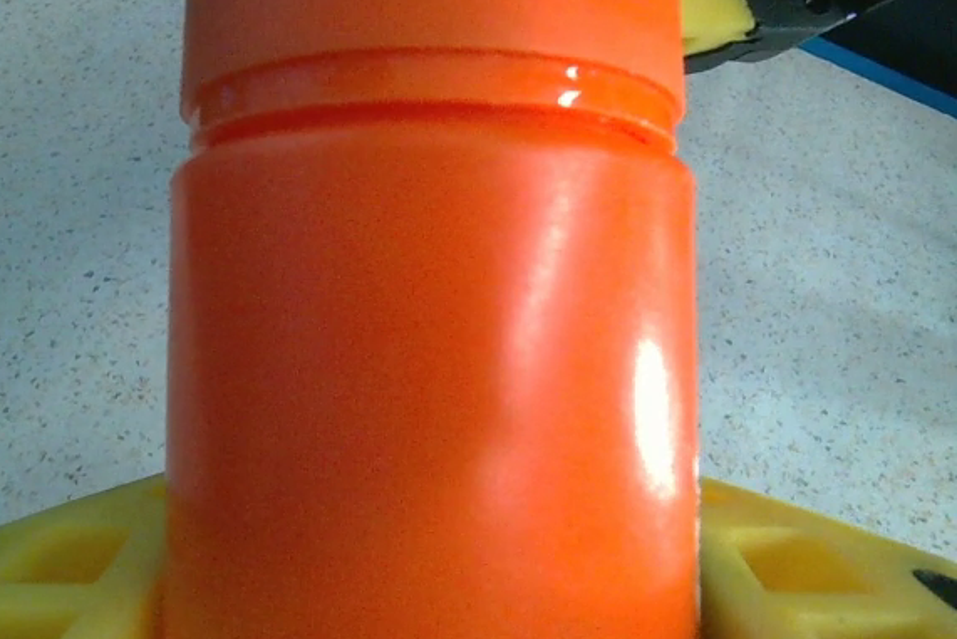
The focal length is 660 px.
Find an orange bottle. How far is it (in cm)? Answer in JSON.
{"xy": [433, 374], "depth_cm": 4.8}
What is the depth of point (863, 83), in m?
0.541
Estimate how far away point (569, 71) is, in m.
0.050
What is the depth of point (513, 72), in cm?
4.9
